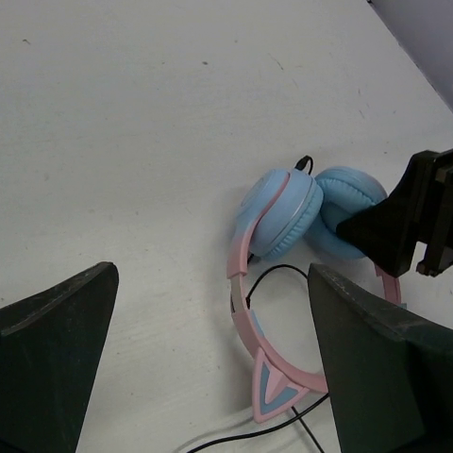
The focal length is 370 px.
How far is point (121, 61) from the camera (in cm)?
43.3
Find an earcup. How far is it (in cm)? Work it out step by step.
Pixel: (351, 191)
Endpoints: (326, 252), (357, 170)
Size in the image = √((357 − 326)² + (252 − 170)²) = 88 px
Physical size ≈ 8.5 cm
Distance = focal length × physical size ÷ size in the image = 370 × 8.5 ÷ 88 = 35.7 cm
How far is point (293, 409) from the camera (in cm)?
31.2
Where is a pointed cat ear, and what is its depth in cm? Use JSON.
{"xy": [276, 394], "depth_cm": 27.7}
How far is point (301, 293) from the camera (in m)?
0.366
